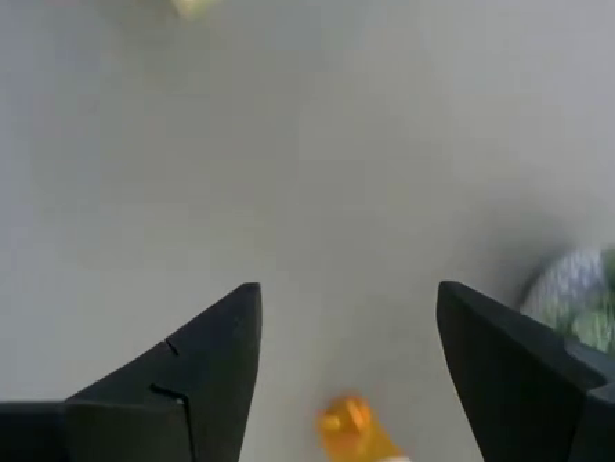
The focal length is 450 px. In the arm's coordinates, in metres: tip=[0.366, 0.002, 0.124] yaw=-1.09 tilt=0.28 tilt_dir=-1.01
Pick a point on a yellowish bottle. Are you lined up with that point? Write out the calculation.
Yellowish bottle: at (368, 459)
Where the gripper would land: (266, 184)
Gap right in the image ≈ 0.044 m
Gap up in the image ≈ -0.153 m
Image right, in the arm's axes = (cos(yaw), sin(yaw)) = (cos(-1.09), sin(-1.09)) = (0.462, -0.887)
Image up, in the arm's axes = (-sin(yaw), cos(yaw)) = (0.887, 0.462)
Move = gap right · image right + gap up · image up = 0.044 · (0.462, -0.887) + (-0.153) · (0.887, 0.462) = (-0.115, -0.110) m
Target = tip + move = (0.366, 0.002) + (-0.115, -0.110) = (0.251, -0.108) m
Length of the move = √((-0.115)² + (-0.110)²) = 0.159 m
Lined up (within 0.02 m)? 0.159 ≥ 0.02, so no
